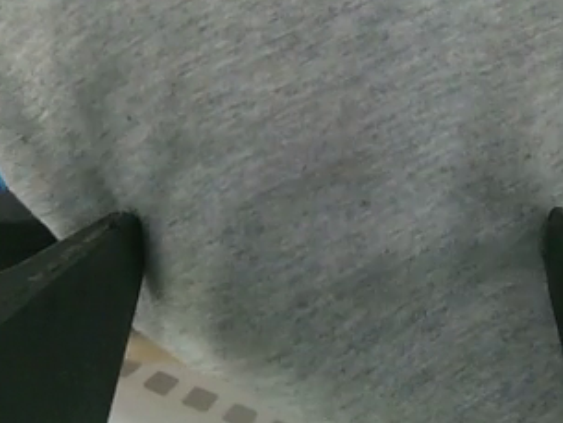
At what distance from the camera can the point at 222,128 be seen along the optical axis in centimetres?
14.3

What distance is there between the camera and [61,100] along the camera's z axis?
0.477ft

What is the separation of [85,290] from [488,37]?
8.8cm

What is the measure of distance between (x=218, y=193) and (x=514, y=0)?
7.0 cm

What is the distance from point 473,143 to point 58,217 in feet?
0.280

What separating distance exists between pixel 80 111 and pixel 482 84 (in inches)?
3.17

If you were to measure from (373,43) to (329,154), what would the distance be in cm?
2.4

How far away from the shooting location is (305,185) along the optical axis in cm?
14.4

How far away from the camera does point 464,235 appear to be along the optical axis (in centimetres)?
14.5

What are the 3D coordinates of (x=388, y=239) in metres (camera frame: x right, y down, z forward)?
(0.022, 0.005, 0.145)

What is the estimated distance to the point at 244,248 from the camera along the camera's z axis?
0.147 meters

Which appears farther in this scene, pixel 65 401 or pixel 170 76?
pixel 170 76

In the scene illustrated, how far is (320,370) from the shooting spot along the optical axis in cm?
15.0

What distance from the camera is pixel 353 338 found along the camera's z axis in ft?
0.488

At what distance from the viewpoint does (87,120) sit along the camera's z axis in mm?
146

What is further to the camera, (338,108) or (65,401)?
(338,108)

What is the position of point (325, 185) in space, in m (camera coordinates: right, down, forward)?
(0.009, -0.005, 0.144)

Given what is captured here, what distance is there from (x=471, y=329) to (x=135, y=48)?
8.8 centimetres

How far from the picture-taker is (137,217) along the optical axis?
0.149 m

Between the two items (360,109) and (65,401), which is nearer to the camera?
(65,401)

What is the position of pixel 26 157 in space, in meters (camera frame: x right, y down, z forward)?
(-0.051, -0.011, 0.149)
